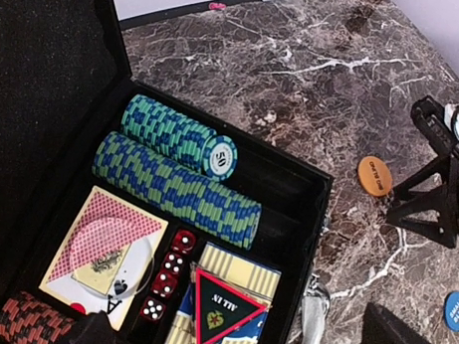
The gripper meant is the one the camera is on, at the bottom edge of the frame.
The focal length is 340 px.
Prompt: How do I get my jaws over to the blue button located at (455,308)? Need all three directions. Report lengths in cm. Just the number. Count left and up and forward as positive.
Response: [-26.4, -21.1, +14.9]

Prompt: Is the orange button located at (375,179) inside 13 cm of the manipulator's finger tips?
Response: no

Prompt: What's the vertical misalignment between the gripper heading and the lid located at (22,47), seen in the wrist cam? Report lengths in cm. Just the number. Count up as positive.
Response: +7.3

Prompt: remaining TCP advance to the lid located at (22,47)? Report lengths in cm. Just the number.
Response: 12.3

